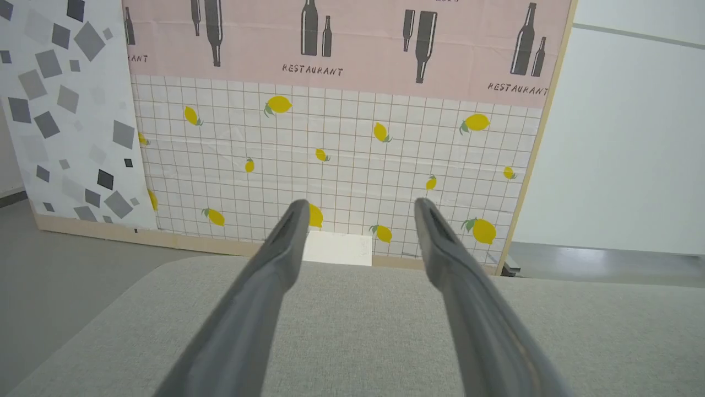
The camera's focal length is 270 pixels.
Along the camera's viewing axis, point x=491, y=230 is 89.0 cm out.
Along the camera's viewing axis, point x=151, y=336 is 28.3 cm out.
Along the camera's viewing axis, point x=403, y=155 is 83.4 cm out.
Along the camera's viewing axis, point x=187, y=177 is 90.5 cm out.
